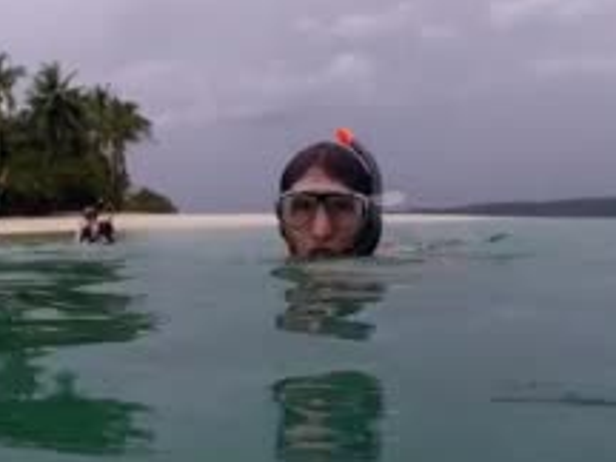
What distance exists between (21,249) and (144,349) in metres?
15.1

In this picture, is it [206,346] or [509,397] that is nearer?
[509,397]

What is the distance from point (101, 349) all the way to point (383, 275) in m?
4.69

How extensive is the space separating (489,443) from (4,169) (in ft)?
177

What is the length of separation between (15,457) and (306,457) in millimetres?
1061

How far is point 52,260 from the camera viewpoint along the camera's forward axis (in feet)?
48.6

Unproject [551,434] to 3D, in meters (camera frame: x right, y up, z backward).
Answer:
(0.91, -0.78, -3.95)

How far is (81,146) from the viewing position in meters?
57.4

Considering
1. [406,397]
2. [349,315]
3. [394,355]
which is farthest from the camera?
[349,315]

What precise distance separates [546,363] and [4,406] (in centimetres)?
290

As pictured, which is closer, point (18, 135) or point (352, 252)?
point (352, 252)

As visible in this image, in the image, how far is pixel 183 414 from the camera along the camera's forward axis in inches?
162

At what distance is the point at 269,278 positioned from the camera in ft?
33.8

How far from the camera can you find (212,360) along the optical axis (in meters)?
5.34

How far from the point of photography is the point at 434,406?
4.33m

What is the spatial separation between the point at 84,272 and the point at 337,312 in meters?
5.92

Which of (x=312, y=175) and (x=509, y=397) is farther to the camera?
(x=312, y=175)

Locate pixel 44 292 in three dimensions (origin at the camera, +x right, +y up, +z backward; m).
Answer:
(-2.67, -0.64, -9.31)

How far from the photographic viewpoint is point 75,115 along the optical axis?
5665 cm

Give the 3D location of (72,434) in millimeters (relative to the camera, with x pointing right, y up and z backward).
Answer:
(-941, -827, -3710)

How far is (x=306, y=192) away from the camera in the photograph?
1161 centimetres

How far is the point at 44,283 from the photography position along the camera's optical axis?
1034 centimetres

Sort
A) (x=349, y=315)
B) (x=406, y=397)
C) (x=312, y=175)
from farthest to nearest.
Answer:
(x=312, y=175) → (x=349, y=315) → (x=406, y=397)
